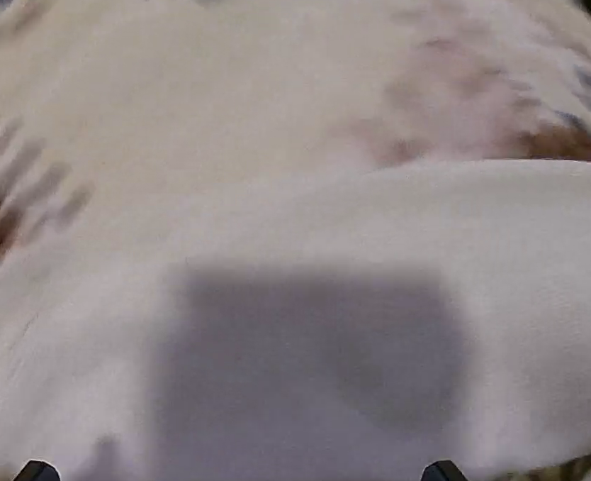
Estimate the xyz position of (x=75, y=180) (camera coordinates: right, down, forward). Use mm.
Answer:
(-110, -35, 201)

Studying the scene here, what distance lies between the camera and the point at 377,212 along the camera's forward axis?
8.12 inches

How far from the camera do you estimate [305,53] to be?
246 millimetres

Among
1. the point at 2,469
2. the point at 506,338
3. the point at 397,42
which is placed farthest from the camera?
the point at 397,42

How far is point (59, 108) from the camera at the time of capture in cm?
21.7

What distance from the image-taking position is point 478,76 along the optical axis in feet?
0.857

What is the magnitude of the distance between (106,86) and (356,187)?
0.150 metres

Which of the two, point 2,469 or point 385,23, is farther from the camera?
point 385,23

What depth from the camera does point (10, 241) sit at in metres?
0.184

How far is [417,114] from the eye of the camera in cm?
24.0

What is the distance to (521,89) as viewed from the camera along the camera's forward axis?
265mm

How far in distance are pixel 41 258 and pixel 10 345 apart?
0.045m

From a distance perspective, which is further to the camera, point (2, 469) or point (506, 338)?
point (506, 338)

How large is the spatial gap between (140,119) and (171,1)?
105 mm

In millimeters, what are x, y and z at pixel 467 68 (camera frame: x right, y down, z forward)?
(117, -120, 262)

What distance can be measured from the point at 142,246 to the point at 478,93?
0.224m

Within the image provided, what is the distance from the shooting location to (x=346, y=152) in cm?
22.3

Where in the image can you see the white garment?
[306,308]
